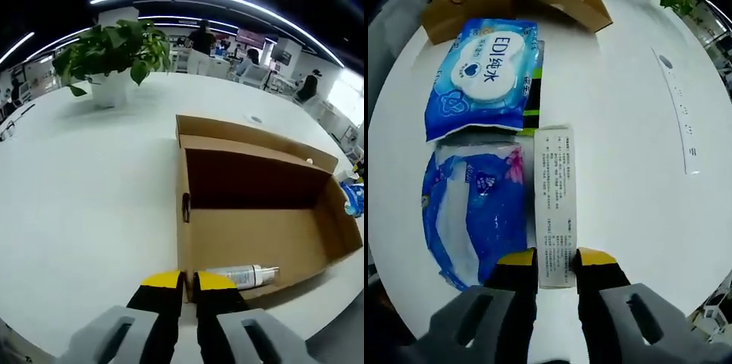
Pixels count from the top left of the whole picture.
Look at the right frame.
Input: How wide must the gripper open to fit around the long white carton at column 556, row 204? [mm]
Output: approx. 27 millimeters
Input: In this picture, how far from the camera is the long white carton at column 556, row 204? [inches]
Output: approx. 4.0 inches
